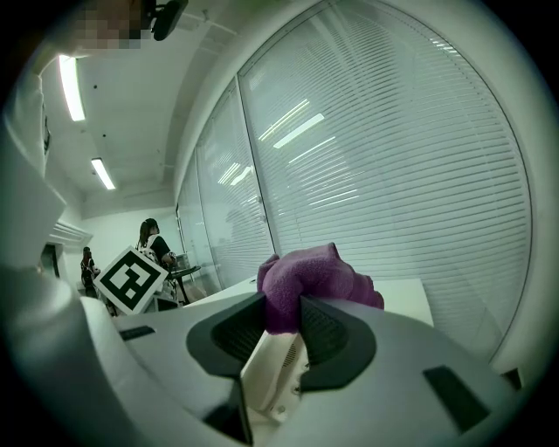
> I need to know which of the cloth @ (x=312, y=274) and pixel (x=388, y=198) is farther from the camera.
In this photo, of the cloth @ (x=312, y=274) and pixel (x=388, y=198), the more distant one is pixel (x=388, y=198).
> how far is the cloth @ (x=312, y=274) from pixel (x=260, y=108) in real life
Between pixel (x=260, y=108) and the cloth @ (x=312, y=274), the distance is 929 millimeters.
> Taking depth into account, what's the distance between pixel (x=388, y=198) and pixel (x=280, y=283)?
distance from pixel (x=388, y=198) to pixel (x=280, y=283) is roughly 440 millimeters
